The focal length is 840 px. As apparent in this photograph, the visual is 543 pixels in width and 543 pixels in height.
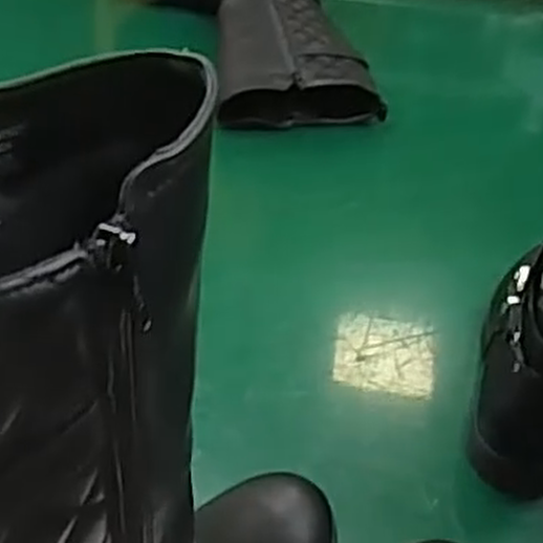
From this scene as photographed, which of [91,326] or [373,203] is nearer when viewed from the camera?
[91,326]

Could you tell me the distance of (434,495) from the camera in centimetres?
54.5

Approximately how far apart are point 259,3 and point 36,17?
59.4 centimetres

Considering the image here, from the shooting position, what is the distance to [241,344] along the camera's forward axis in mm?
601

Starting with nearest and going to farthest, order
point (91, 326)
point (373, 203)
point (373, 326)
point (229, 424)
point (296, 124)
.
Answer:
1. point (91, 326)
2. point (229, 424)
3. point (373, 326)
4. point (373, 203)
5. point (296, 124)

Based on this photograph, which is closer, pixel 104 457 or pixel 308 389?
pixel 104 457

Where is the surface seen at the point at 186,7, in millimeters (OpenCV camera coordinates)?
(-101, -310, 998)

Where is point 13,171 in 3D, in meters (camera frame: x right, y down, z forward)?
(-0.073, -0.028, 0.233)

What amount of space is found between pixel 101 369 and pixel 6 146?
0.078m

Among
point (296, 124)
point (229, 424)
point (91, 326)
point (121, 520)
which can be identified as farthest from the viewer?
point (296, 124)

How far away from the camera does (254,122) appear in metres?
0.848

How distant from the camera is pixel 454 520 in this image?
1.761ft

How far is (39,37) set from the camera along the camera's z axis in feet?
4.518

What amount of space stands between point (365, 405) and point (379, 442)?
0.031 meters

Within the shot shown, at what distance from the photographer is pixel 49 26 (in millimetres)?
1387

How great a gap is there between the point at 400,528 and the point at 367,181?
36.0 cm

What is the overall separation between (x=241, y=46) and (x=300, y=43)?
0.061 metres

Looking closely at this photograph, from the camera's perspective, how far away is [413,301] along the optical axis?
0.668 meters

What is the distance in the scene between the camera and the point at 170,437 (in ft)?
0.861

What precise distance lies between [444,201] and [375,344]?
0.194 meters

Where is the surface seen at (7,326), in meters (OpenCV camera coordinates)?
(-0.051, 0.011, 0.160)

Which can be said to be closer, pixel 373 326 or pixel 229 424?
pixel 229 424

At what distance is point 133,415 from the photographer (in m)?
0.218
